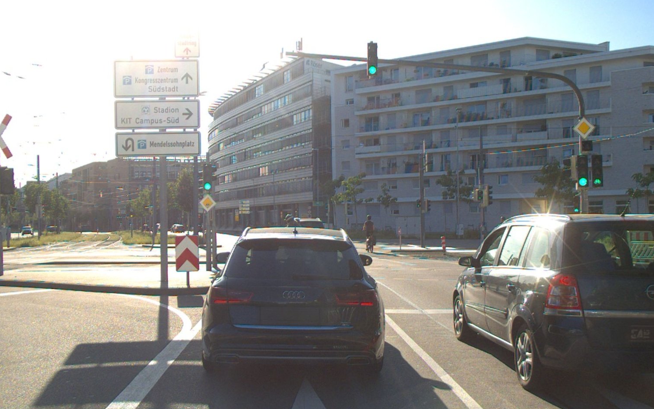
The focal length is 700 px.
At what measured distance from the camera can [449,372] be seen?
7259 mm

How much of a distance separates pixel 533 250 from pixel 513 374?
1.24 m

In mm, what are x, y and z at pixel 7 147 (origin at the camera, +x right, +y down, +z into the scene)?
(-9282, -1591, 20178)

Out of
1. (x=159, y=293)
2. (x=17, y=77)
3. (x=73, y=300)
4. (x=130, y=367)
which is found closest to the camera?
(x=130, y=367)

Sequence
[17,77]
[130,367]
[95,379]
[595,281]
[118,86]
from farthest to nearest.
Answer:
1. [17,77]
2. [118,86]
3. [130,367]
4. [95,379]
5. [595,281]

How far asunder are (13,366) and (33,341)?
1.68m

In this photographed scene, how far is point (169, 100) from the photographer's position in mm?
16640

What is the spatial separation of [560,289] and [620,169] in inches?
3012

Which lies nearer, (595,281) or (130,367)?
(595,281)

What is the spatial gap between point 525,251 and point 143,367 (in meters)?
4.17

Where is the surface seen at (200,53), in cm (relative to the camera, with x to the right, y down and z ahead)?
(-297, -337, 1647)

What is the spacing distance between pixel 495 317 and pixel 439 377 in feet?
4.12

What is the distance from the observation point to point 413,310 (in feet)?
39.9

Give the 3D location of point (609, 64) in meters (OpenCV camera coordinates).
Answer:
(31.20, -14.74, 78.35)

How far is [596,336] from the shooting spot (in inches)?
228

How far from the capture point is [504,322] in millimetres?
7441

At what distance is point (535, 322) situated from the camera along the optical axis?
22.6ft

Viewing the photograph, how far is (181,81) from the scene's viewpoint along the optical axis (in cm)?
1641

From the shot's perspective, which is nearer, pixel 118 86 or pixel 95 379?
pixel 95 379

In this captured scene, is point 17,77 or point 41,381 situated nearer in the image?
point 41,381

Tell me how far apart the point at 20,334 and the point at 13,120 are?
40.3 feet

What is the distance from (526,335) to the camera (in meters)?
6.84

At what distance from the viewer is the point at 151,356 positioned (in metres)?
7.89
